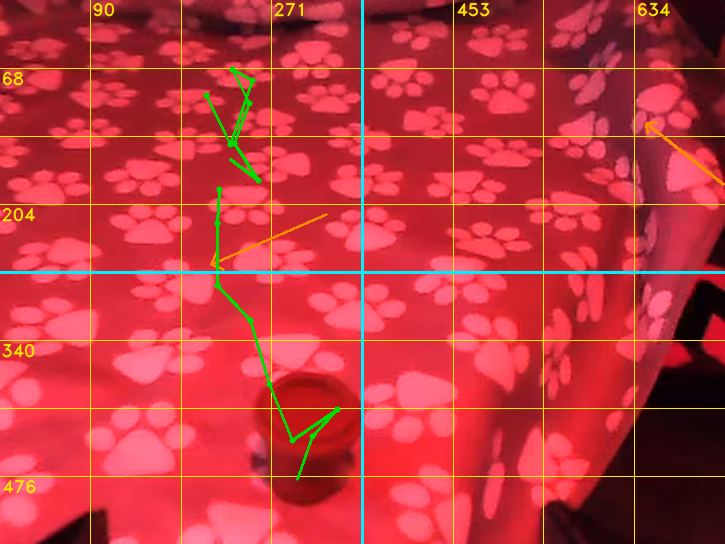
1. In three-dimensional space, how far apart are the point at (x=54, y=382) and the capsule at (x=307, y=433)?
9.7 cm.
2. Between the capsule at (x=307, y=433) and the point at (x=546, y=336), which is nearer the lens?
The capsule at (x=307, y=433).
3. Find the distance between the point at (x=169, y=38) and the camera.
53.9 cm.
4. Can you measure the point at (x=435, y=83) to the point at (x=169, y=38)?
15.9 cm.
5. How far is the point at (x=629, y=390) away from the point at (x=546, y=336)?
4.2 cm.
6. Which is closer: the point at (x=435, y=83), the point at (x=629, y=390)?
The point at (x=629, y=390).
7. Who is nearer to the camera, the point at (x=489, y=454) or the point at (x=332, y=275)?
The point at (x=489, y=454).
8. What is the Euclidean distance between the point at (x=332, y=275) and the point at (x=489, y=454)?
9.7 cm.
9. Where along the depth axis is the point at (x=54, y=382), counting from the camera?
29.3 cm.
